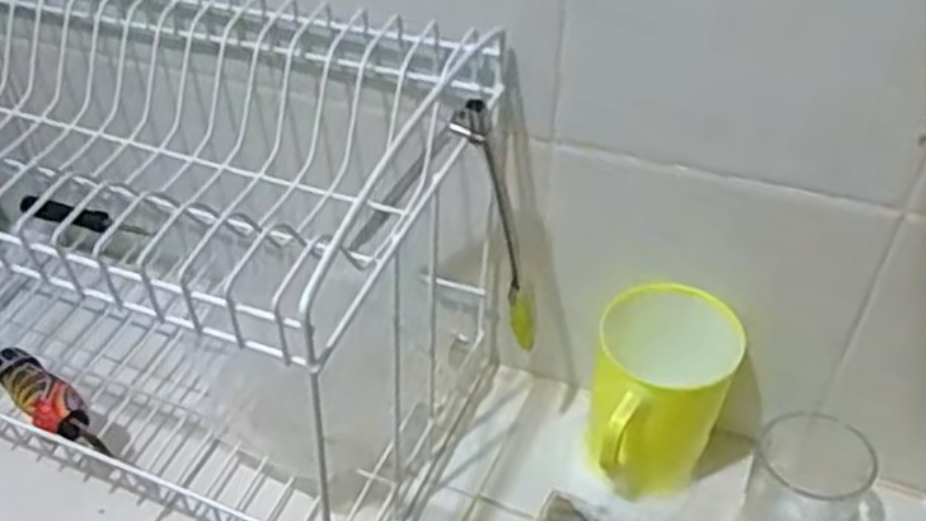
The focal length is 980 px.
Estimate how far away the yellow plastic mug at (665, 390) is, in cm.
65.0
